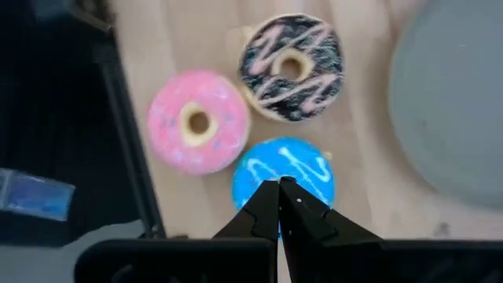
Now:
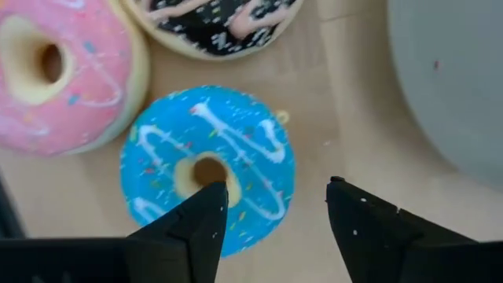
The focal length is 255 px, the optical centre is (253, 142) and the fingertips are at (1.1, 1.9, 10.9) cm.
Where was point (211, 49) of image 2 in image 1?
[290, 118]
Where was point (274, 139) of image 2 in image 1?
[324, 168]
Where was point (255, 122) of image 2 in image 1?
[313, 158]
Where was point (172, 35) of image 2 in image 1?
[270, 111]
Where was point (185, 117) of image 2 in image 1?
[274, 154]
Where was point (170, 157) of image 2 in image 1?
[265, 177]
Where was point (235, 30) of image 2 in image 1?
[304, 109]
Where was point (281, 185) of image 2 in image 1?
[328, 195]
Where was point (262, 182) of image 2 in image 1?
[317, 193]
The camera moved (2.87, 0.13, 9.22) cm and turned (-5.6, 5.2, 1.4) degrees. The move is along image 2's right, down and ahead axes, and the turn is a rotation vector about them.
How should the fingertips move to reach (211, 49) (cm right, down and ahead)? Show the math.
Match in image 1: (290, 118)
Lens distortion: small
Without the rotation = (290, 118) rotated by (5.6, -5.2, -1.4) degrees = (266, 92)
Parallax in x = 266 - 211 = 55 px
Pixels from centre = 266 - 253 = 13 px
Depth = (focal length * move right - pixels from centre * move ahead) / parallax = (255 * 2.87 - 13 * 9.22) / 55 = (731.85 - 119.86) / 55 = 611.99 / 55 = 11.1 cm
Right of the camera = (x - centre x) * depth / focal length = (211 - 253) * 11.1 / 255 = -1.8 cm
Down from the camera = (y - centre y) * depth / focal length = (49 - 142) * 11.1 / 255 = -4.0 cm
From the fingertips = (right, down, depth) - fingertips = (-1.8, -4.0, 11.1) - (1.1, 1.9, 10.9) = (-2.9, -5.9, 0.2) cm
Between the fingers? no
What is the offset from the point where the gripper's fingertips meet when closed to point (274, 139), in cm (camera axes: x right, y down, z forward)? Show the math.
Match in image 1: (324, 168)
Lens distortion: small
Without the rotation = (324, 168) rotated by (5.6, -5.2, -1.4) degrees = (300, 141)
Parallax in x = 300 - 274 = 26 px
Pixels from centre = 300 - 253 = 47 px
Depth = (focal length * move right - pixels from centre * move ahead) / parallax = (255 * 2.87 - 47 * 9.22) / 26 = (731.85 - 433.34) / 26 = 298.51 / 26 = 11.5 cm
Right of the camera = (x - centre x) * depth / focal length = (274 - 253) * 11.5 / 255 = 0.9 cm
Down from the camera = (y - centre y) * depth / focal length = (139 - 142) * 11.5 / 255 = -0.1 cm
From the fingertips = (right, down, depth) - fingertips = (0.9, -0.1, 11.5) - (1.1, 1.9, 10.9) = (-0.2, -2.0, 0.6) cm
Between the fingers? maybe
